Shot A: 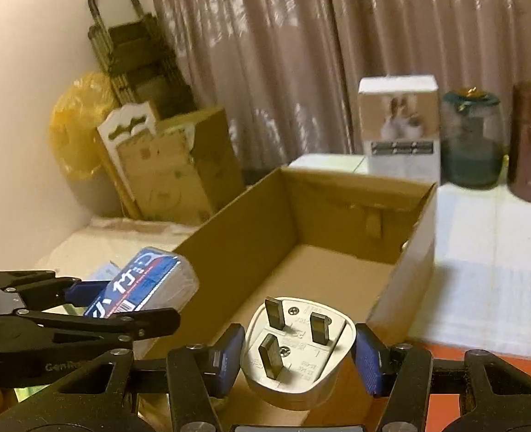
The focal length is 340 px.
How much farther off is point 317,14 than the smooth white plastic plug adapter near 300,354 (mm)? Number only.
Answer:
1211
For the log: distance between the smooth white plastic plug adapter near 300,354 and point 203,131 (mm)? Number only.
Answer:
1139
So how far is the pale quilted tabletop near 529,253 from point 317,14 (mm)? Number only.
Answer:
1358
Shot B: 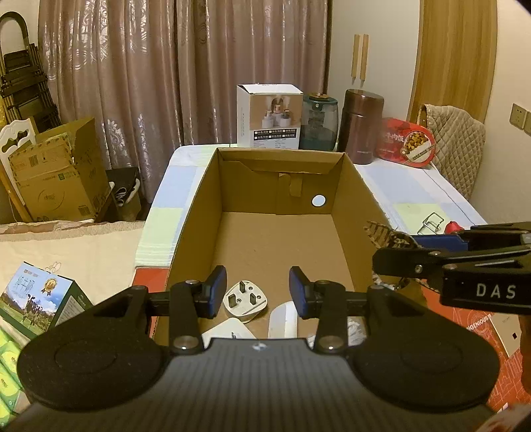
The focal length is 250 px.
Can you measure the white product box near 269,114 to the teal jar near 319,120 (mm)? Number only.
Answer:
134
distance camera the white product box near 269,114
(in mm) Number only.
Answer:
538
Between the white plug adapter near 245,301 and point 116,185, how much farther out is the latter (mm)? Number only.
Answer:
1040
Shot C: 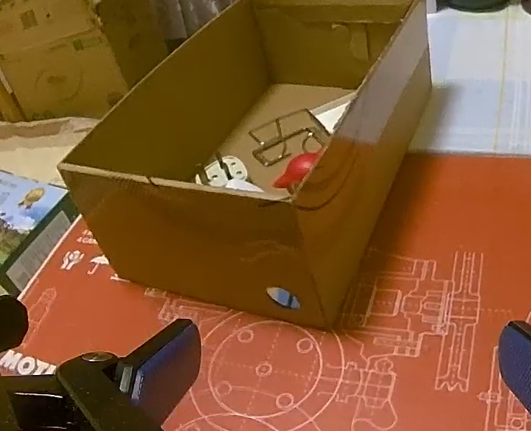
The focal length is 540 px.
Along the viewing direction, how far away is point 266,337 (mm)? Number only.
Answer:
410
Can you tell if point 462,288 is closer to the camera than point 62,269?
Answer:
Yes
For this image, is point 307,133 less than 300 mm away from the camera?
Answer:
No
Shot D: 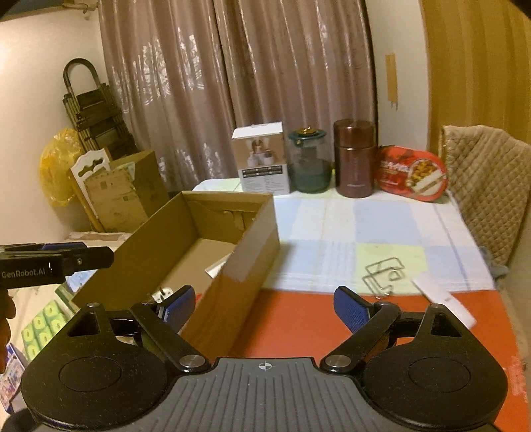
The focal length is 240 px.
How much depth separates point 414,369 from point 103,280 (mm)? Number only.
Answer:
294
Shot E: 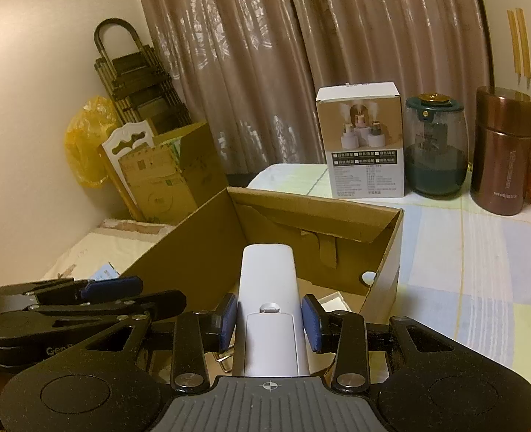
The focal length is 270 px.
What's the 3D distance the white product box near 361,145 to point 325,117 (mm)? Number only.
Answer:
73
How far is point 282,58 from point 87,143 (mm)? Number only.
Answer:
1081
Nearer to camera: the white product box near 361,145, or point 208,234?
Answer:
point 208,234
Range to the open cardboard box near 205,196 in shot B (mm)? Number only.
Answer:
319
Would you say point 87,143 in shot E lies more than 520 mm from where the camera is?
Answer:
Yes
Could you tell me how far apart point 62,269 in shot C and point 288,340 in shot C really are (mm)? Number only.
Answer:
255
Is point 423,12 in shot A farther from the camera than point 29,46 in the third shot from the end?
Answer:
No
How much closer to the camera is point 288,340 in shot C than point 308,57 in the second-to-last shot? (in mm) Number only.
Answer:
768
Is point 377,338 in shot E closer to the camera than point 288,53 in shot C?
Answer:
Yes
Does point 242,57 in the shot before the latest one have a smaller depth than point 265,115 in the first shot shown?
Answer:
Yes
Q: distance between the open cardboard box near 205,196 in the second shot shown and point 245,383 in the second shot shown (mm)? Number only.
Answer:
287
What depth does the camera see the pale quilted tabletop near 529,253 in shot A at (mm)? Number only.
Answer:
368
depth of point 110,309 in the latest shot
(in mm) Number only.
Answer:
130
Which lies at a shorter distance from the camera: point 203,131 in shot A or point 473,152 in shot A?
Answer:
point 473,152 in shot A
